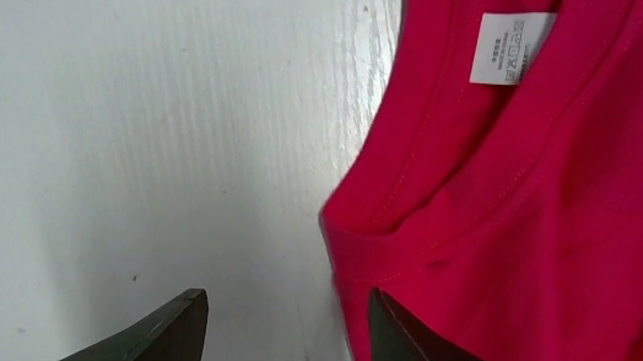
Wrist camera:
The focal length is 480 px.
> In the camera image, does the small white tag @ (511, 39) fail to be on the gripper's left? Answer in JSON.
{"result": "yes"}
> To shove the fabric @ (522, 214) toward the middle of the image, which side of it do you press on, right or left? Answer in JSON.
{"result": "right"}
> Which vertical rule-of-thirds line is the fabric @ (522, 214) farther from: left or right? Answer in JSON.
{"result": "left"}
